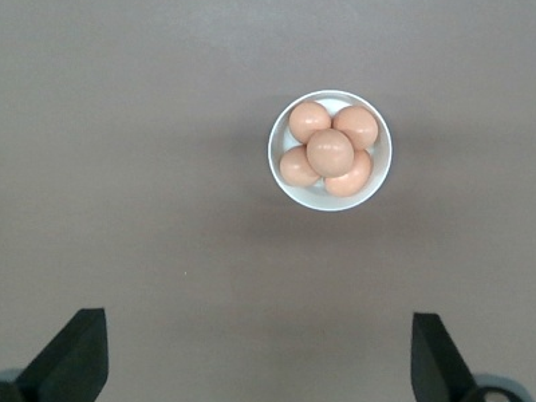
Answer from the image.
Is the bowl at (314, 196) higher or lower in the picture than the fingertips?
higher

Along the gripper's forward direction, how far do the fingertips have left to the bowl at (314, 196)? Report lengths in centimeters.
~35.5 centimeters

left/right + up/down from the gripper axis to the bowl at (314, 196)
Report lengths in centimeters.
right 3.0 centimeters; down 4.3 centimeters

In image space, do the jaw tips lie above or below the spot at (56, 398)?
above

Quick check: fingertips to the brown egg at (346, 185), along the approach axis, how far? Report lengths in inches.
~13.4 inches

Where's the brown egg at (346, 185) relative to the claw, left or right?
right

